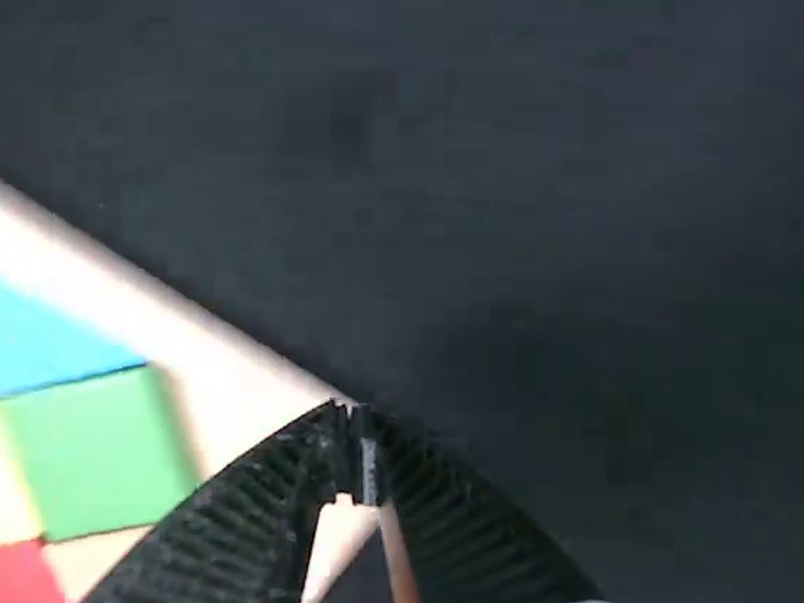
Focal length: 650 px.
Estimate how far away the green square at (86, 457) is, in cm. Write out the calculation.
Actual span ≈ 3.6 cm
Edges: (28, 479), (176, 426)
Span in the image = √((176 − 28)² + (479 − 426)²) = 157 px
Depth = focal length × actual span ÷ span in the image = 650 × 3.6 ÷ 157 = 14.9 cm
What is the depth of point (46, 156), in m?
0.131
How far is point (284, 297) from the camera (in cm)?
13.8
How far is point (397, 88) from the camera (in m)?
0.125
